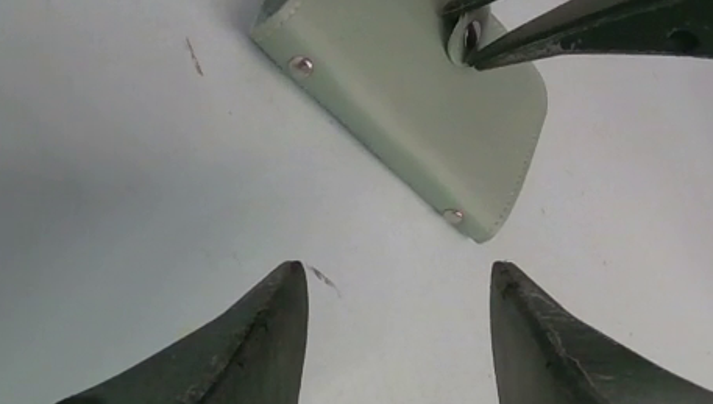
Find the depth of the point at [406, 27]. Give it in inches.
about 8.3in
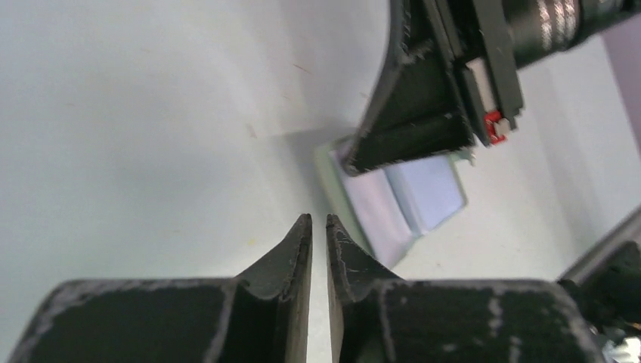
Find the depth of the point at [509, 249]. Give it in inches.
about 13.2in
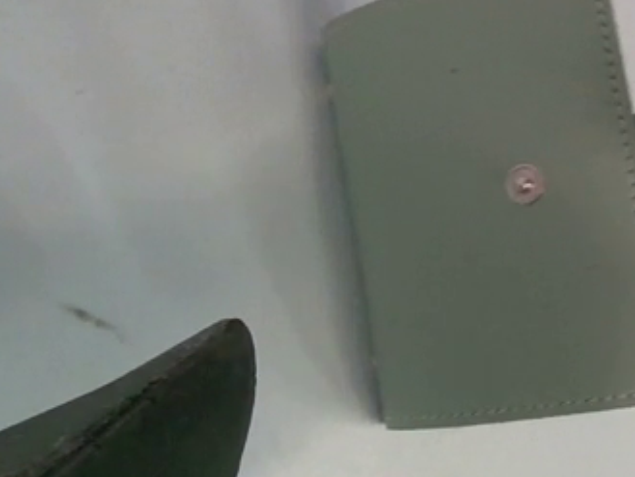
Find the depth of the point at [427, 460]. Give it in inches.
about 8.6in
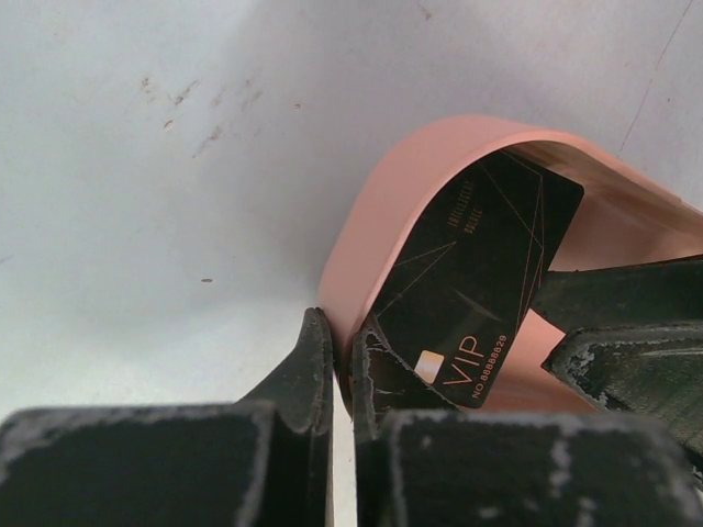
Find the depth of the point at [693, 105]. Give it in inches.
about 9.6in
